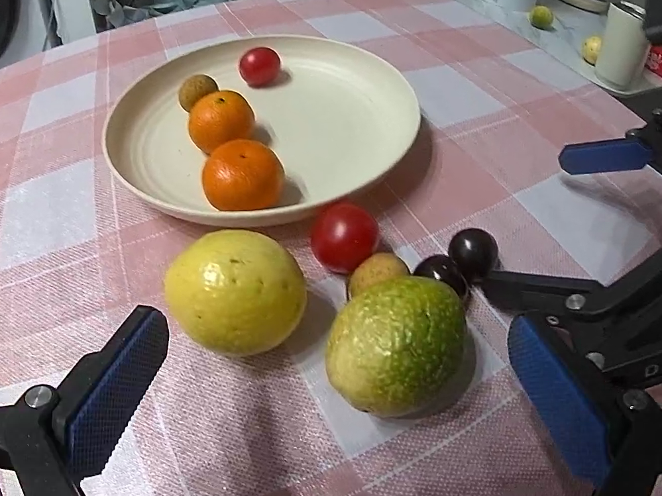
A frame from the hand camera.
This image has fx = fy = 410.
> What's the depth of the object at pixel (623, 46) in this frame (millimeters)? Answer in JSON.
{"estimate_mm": 479}
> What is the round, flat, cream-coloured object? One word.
Plate
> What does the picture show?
A robot gripper with blue pads is near assorted fruit, some on a cream plate and some on a checked tablecloth.
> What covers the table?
A pink and white checked tablecloth covers it.
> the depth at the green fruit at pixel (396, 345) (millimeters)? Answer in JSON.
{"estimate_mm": 114}
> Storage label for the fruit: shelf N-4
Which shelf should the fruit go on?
The fruit should go on shelf N-4.
